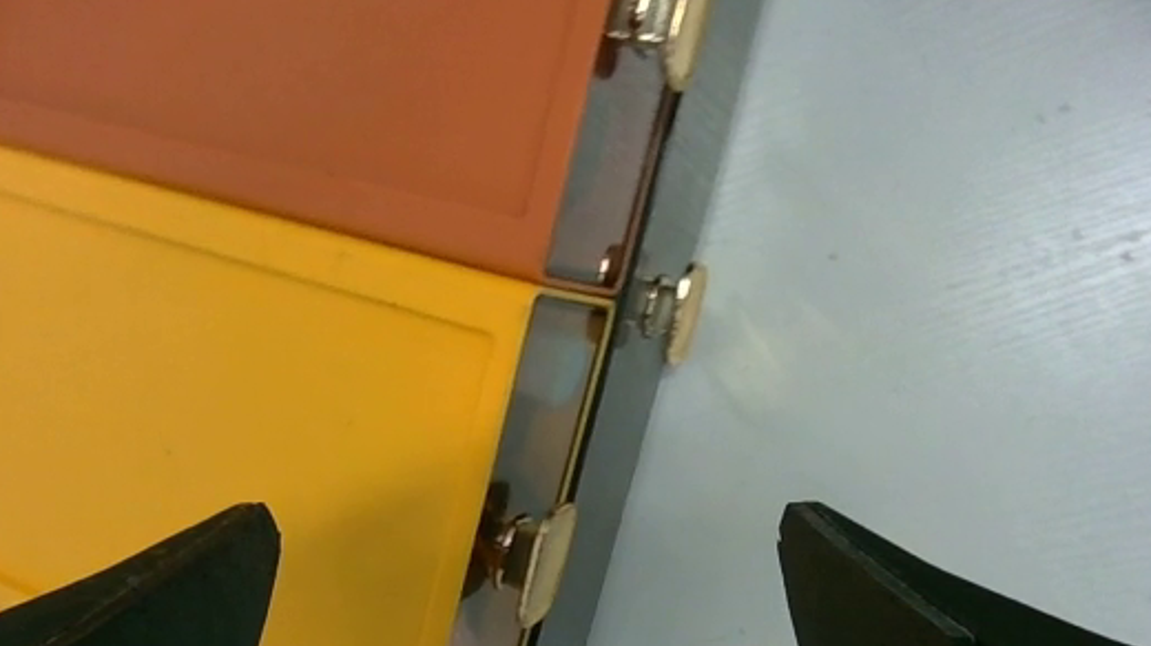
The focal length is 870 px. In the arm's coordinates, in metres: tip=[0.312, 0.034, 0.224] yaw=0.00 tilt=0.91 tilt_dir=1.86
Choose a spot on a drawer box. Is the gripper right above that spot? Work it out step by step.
Drawer box: pixel (397, 65)
Spot straight below the gripper: (738, 450)
Offset right in the picture ≈ -0.067 m
Offset up in the picture ≈ 0.113 m
Picture right, in the arm's axes = (cos(yaw), sin(yaw)) = (cos(0.00), sin(0.00)) = (1.000, 0.000)
Picture up, in the arm's axes = (-sin(yaw), cos(yaw)) = (0.000, 1.000)
Move = offset right · picture right + offset up · picture up = -0.067 · (1.000, 0.000) + 0.113 · (0.000, 1.000) = (-0.067, 0.113) m
New position = tip + move = (0.312, 0.034) + (-0.067, 0.113) = (0.245, 0.147) m
Length of the move = √((-0.067)² + 0.113²) = 0.131 m
Lined up (within 0.02 m)? 0.131 ≥ 0.02, so no
